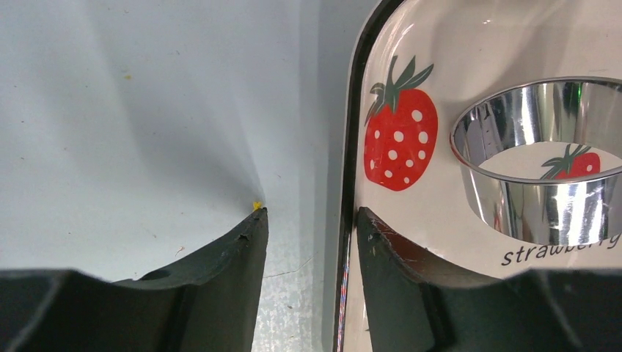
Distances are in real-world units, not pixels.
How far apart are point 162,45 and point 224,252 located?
0.256 feet

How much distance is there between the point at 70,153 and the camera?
0.12 m

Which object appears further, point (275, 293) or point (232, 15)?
point (275, 293)

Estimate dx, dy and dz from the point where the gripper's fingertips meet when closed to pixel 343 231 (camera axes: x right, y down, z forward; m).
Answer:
(0.017, 0.009, 0.011)

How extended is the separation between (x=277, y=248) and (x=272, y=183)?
0.04 metres

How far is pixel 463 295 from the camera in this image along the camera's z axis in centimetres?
4.3

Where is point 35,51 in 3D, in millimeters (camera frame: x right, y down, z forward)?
(-93, -42, 104)

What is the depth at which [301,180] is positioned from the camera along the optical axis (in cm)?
15.0

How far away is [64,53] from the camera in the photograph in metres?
0.11

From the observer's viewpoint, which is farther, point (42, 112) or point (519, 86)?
point (519, 86)

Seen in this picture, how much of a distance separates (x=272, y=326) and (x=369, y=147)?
0.391 ft

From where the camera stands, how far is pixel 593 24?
0.502 ft

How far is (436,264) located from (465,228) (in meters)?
0.12

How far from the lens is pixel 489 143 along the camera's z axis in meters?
0.16

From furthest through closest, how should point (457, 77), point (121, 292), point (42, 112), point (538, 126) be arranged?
1. point (538, 126)
2. point (457, 77)
3. point (42, 112)
4. point (121, 292)

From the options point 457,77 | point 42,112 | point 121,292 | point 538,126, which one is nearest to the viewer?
point 121,292

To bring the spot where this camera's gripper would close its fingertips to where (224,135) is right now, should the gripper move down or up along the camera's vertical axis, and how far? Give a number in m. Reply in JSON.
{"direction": "up", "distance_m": 0.036}

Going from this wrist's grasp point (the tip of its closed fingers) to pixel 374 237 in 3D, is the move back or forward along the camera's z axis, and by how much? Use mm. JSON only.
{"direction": "back", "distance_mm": 44}

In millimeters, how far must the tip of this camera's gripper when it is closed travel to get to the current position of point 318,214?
12

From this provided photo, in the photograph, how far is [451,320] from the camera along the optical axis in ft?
0.17

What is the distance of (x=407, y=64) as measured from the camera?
136 millimetres

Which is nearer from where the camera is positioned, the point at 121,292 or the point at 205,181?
the point at 121,292

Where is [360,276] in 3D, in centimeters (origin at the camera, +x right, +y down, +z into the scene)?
(2.7, 5.7, 18.0)

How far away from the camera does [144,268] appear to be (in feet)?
0.48

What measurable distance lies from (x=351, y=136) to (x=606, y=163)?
0.18 meters

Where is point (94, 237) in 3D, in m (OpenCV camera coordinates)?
(-0.094, 0.027, 0.135)

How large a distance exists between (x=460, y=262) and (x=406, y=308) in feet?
0.50
